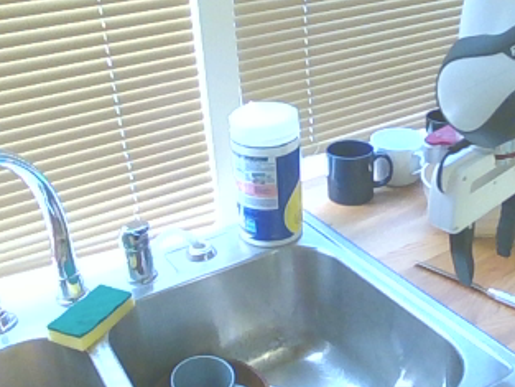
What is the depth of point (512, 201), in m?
0.79
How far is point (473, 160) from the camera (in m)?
0.69
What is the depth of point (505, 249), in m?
0.82
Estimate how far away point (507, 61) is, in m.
0.52
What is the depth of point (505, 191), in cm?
74.7
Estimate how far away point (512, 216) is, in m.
0.79
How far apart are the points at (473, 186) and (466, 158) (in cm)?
3.4
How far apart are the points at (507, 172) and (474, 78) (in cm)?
22.8
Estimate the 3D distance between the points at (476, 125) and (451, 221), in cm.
15.7
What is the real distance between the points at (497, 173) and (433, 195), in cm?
9.0
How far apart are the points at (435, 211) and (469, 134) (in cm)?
14.8
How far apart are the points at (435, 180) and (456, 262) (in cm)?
13.1
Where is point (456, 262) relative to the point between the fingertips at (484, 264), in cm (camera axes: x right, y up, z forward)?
-4.4, 0.8, -3.7
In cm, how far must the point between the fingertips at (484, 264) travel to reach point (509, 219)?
6.3
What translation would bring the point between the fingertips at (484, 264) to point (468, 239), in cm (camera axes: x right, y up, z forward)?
-4.0, 3.9, -6.8
